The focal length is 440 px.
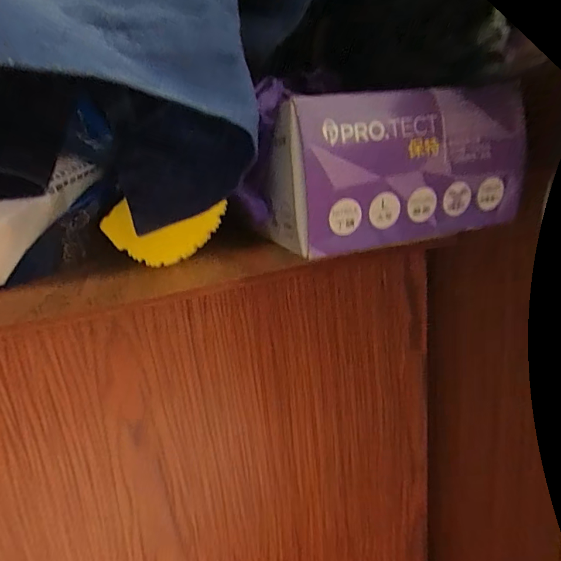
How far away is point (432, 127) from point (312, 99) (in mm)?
59

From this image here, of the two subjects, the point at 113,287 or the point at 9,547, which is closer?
the point at 113,287

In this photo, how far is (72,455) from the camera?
9.84 inches

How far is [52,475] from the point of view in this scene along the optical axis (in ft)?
0.815

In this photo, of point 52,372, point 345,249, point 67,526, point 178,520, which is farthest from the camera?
point 178,520

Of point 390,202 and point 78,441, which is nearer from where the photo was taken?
point 390,202

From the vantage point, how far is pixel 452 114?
203 millimetres

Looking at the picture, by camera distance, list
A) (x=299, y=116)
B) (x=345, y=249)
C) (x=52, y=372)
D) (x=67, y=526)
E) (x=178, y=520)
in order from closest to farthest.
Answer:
1. (x=299, y=116)
2. (x=345, y=249)
3. (x=52, y=372)
4. (x=67, y=526)
5. (x=178, y=520)

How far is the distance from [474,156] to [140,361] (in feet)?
0.670

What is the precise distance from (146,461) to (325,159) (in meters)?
0.209

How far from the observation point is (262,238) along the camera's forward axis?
0.786 ft

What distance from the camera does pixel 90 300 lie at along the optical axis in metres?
0.208

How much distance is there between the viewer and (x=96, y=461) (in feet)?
0.837

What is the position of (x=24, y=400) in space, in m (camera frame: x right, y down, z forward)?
(-0.137, 0.064, 0.232)

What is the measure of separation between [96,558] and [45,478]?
0.064m

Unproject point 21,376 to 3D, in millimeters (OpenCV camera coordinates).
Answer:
(-135, 50, 227)

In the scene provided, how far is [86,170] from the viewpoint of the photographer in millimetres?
217

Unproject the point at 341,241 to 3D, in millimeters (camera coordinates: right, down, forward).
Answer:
(28, -18, 202)

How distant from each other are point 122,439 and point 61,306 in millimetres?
97

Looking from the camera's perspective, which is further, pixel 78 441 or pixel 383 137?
pixel 78 441

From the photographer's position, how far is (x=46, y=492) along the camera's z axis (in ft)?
0.816

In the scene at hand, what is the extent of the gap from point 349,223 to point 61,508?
0.758 ft

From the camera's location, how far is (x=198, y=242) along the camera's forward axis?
0.199 metres
